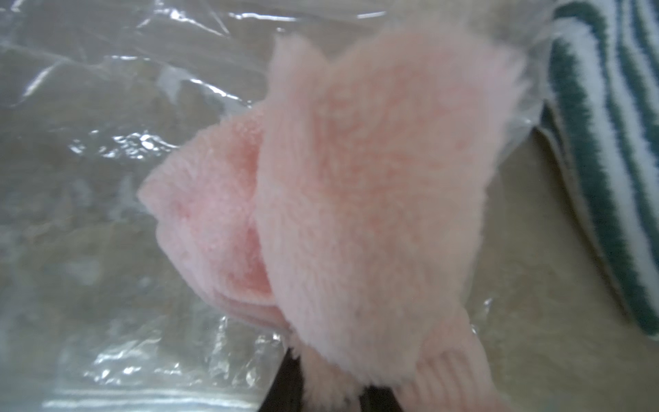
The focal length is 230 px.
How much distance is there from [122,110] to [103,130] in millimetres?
12

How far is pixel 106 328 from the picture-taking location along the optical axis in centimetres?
10.2

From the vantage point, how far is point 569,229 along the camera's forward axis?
0.123 meters

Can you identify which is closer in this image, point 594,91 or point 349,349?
point 349,349

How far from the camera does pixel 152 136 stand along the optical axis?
10.4cm

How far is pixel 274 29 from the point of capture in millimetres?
109

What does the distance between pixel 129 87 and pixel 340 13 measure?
0.337 ft

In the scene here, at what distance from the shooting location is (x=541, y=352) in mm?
121

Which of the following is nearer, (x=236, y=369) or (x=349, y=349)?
(x=349, y=349)

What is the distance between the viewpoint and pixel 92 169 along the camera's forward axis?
10.2cm

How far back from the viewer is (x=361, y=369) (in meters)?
0.061

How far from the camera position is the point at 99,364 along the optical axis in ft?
0.332

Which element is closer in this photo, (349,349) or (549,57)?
(349,349)

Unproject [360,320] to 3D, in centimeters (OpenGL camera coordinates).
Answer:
(0.9, -2.8, -6.0)

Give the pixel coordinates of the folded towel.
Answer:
[357, 179]

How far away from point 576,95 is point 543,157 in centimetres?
2.8

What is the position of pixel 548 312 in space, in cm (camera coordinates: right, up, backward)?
(11.7, -5.3, -12.1)

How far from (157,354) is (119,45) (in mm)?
130
